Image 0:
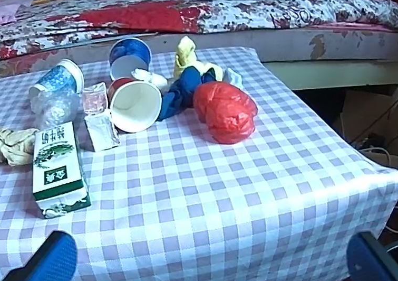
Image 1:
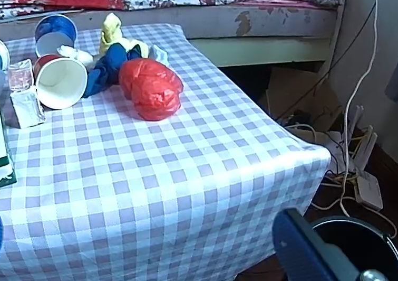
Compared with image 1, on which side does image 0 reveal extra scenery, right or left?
left
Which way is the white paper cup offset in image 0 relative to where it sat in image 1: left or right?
right
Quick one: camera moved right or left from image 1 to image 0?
left
